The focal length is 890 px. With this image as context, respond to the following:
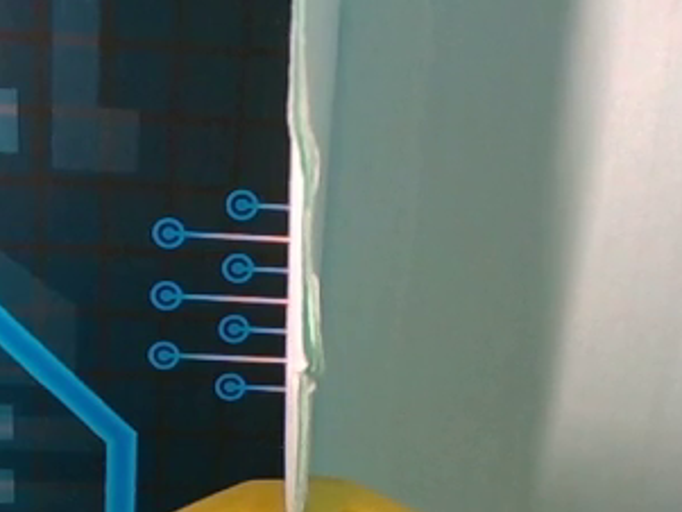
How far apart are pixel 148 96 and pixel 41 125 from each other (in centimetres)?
5.8

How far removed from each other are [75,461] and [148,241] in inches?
5.73

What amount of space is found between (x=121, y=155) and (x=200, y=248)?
0.067 meters

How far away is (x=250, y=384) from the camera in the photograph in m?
0.516

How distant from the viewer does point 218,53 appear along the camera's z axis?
44.8 cm

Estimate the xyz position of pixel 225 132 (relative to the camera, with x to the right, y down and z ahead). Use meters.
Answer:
(-0.062, -0.066, 0.463)

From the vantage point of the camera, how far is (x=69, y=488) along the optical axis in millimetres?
526

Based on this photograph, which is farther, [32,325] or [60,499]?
[60,499]

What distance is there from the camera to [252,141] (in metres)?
0.467

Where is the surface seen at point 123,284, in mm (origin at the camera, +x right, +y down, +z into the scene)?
(-121, 15, 485)

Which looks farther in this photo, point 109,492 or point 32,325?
point 109,492

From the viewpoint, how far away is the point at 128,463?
1.721 ft

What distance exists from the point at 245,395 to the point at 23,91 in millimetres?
212

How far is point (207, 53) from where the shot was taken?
44.7cm

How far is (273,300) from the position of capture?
0.499 meters

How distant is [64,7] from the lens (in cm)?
43.0

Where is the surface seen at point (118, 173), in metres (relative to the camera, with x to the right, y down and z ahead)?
(-0.119, -0.044, 0.463)

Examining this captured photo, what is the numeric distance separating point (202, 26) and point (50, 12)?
77 millimetres

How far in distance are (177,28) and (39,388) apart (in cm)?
22.1

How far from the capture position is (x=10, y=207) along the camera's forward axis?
18.20 inches
